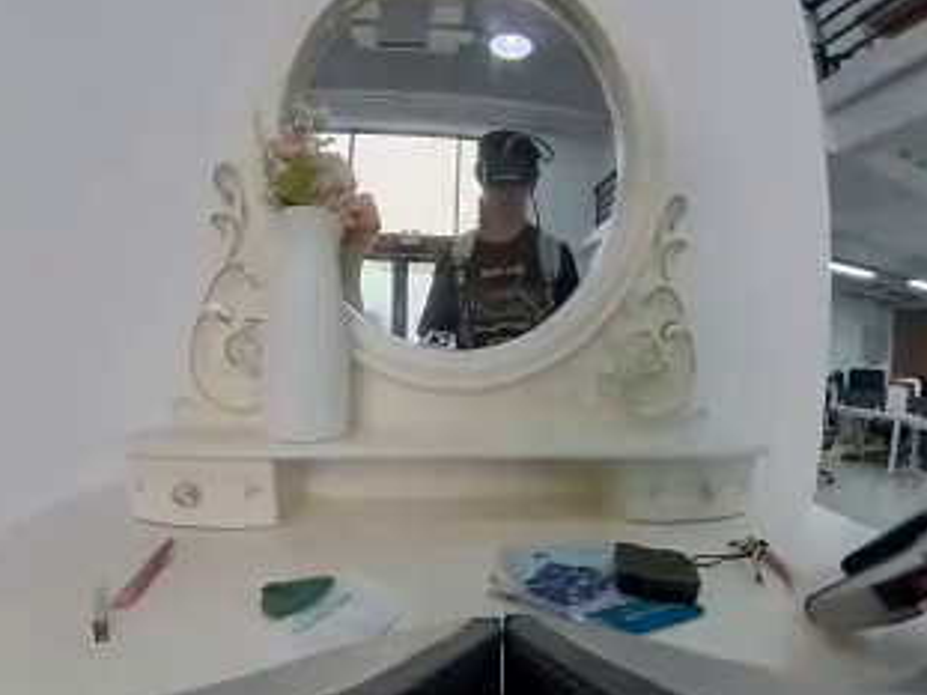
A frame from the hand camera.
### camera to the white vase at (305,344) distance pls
16.9 inches

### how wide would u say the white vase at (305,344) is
3.3 inches

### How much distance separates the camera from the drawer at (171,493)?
15.5 inches

